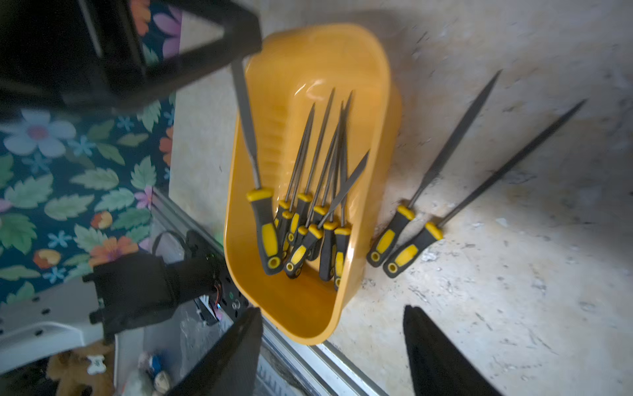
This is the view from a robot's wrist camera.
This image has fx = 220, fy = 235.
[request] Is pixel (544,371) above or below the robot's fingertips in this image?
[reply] below
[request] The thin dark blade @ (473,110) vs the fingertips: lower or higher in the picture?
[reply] higher
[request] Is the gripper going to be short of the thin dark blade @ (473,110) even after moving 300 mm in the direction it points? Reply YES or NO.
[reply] NO
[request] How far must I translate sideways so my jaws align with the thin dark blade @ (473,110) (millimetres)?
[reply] 108 mm right
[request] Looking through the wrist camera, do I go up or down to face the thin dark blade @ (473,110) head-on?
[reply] up
